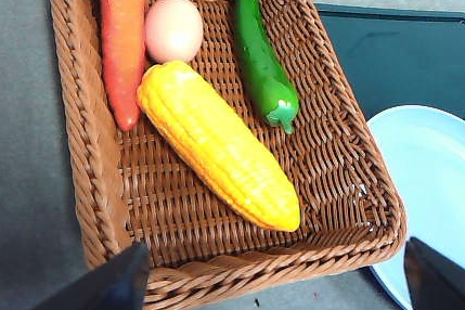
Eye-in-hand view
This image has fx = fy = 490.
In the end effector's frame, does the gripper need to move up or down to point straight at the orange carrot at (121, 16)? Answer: In the gripper frame, pointing straight at the orange carrot at (121, 16) requires the gripper to move up.
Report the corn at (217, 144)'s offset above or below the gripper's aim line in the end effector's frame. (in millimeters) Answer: For the arm to point straight at the corn at (217, 144), its up/down shift in the gripper's own frame is 42 millimeters down.
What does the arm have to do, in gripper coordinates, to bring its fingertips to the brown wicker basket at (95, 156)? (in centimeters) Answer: You'd move 9.7 centimeters left, 3.1 centimeters down and 13.5 centimeters forward.
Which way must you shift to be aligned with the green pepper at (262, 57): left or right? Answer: Left, judging by the image.
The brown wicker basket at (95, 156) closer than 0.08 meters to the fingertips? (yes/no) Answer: No.
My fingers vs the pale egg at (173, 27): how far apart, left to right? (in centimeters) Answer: About 7.6 centimeters left, I think.
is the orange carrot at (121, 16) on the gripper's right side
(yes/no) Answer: No.
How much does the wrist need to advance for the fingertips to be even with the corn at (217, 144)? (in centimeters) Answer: That'd be 17.9 centimeters.
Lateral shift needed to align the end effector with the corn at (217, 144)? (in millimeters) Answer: Maybe 39 millimeters left.
